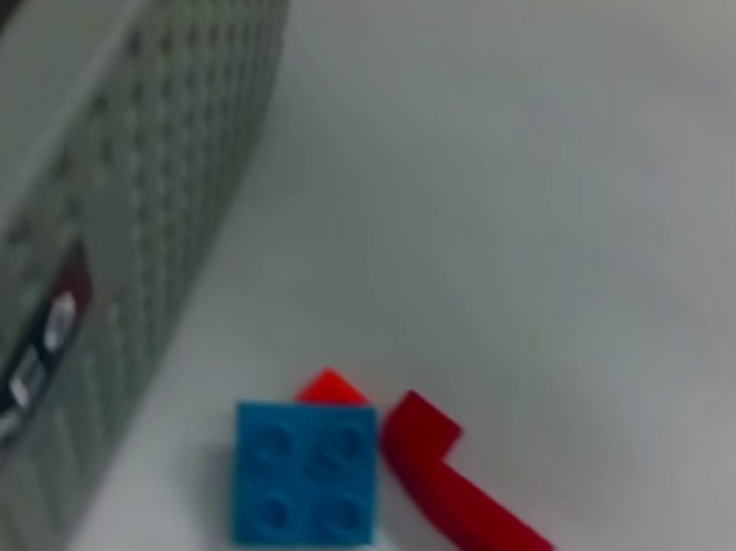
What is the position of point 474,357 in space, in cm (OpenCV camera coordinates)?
(2.6, 2.0, 27.4)

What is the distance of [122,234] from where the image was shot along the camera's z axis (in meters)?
0.168

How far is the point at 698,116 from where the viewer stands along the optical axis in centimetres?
32.0

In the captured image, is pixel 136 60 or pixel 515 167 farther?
pixel 515 167

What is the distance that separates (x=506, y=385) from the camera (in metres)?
0.272

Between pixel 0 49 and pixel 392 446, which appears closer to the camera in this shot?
pixel 0 49

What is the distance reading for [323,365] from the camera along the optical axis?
0.266 meters

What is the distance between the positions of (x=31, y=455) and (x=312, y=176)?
14.2 centimetres

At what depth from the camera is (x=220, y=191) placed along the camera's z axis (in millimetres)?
244

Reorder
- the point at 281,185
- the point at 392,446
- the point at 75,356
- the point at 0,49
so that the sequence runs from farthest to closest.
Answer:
the point at 281,185 > the point at 392,446 > the point at 75,356 > the point at 0,49

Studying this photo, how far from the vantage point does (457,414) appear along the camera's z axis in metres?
0.266

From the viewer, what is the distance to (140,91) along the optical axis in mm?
152

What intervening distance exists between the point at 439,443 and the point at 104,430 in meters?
0.079

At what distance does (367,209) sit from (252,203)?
0.030 meters

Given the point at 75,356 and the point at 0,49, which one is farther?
the point at 75,356

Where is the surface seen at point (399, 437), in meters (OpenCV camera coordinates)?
(0.007, 0.037, 0.249)

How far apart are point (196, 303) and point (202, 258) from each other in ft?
0.060

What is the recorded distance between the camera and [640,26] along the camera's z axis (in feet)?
1.090

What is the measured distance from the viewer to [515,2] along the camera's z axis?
0.329m

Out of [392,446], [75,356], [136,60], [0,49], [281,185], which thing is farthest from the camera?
[281,185]

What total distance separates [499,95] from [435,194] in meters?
0.038

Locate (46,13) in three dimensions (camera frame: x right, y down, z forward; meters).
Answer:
(-0.032, -0.026, 0.109)

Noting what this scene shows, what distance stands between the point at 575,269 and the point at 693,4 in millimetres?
101
